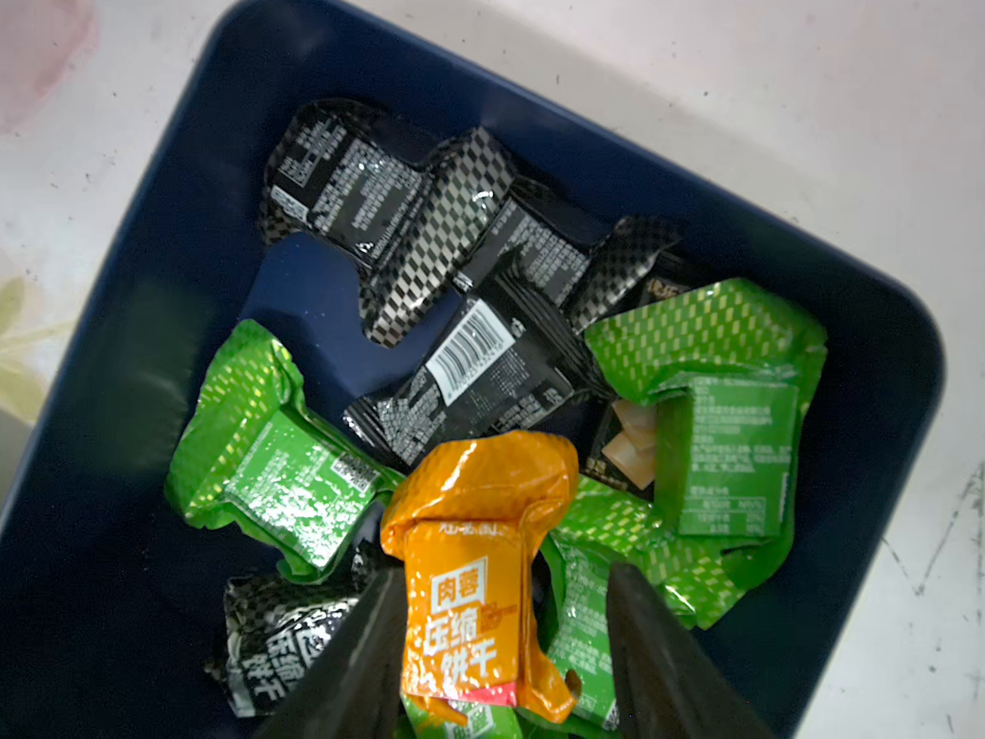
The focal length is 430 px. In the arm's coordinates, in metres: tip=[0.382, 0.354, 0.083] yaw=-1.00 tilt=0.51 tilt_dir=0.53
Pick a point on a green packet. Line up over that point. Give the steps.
Green packet: pixel (265, 471)
Going straight down, the gripper lands at: (502, 550)
Gap right in the image ≈ -0.075 m
Gap up in the image ≈ 0.015 m
Image right, in the arm's axes = (cos(yaw), sin(yaw)) = (cos(-1.00), sin(-1.00)) = (0.540, -0.841)
Image up, in the arm's axes = (-sin(yaw), cos(yaw)) = (0.841, 0.540)
Move = gap right × image right + gap up × image up = -0.075 × (0.540, -0.841) + 0.015 × (0.841, 0.540) = (-0.028, 0.071) m
New position = tip + move = (0.382, 0.354) + (-0.028, 0.071) = (0.354, 0.425) m
Distance to move = √((-0.028)² + 0.071²) = 0.076 m
Already lined up (within 0.02 m)? 0.076 ≥ 0.02, so no
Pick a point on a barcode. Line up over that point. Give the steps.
Barcode: pixel (480, 337)
Going straight down, the gripper lands at: (502, 550)
Gap right in the image ≈ -0.006 m
Gap up in the image ≈ 0.054 m
Image right, in the arm's axes = (cos(yaw), sin(yaw)) = (cos(-1.00), sin(-1.00)) = (0.540, -0.841)
Image up, in the arm's axes = (-sin(yaw), cos(yaw)) = (0.841, 0.540)
Move = gap right × image right + gap up × image up = -0.006 × (0.540, -0.841) + 0.054 × (0.841, 0.540) = (0.042, 0.034) m
New position = tip + move = (0.382, 0.354) + (0.042, 0.034) = (0.424, 0.388) m
Distance to move = √(0.042² + 0.034²) = 0.054 m
Already lined up (within 0.02 m)? 0.054 ≥ 0.02, so no
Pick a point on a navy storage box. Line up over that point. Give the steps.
Navy storage box: pixel (93, 619)
Going straight down, the gripper lands at: (502, 550)
Gap right in the image ≈ -0.125 m
Gap up in the image ≈ -0.027 m
Image right, in the arm's axes = (cos(yaw), sin(yaw)) = (cos(-1.00), sin(-1.00)) = (0.540, -0.841)
Image up, in the arm's axes = (-sin(yaw), cos(yaw)) = (0.841, 0.540)
Move = gap right × image right + gap up × image up = -0.125 × (0.540, -0.841) + (-0.027) × (0.841, 0.540) = (-0.090, 0.091) m
New position = tip + move = (0.382, 0.354) + (-0.090, 0.091) = (0.292, 0.445) m
Distance to move = √((-0.090)² + 0.091²) = 0.128 m
Already lined up (within 0.02 m)? 0.128 ≥ 0.02, so no
